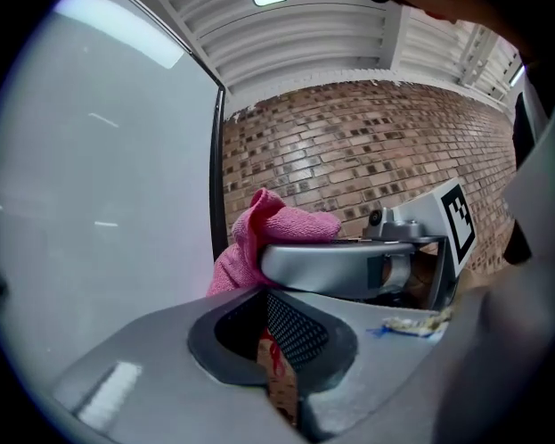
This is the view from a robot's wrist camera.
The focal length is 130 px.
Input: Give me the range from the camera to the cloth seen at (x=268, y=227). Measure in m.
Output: About 0.084m from the camera.
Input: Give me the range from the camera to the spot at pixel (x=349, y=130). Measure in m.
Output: About 0.579m from the camera.
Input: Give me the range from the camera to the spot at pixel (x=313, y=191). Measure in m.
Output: About 0.575m from the camera.
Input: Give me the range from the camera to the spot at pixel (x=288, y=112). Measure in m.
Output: About 0.692m from the camera.
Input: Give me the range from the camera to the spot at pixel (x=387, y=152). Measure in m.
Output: About 0.513m from the camera.
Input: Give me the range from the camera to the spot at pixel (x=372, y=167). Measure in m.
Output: About 0.524m from the camera.
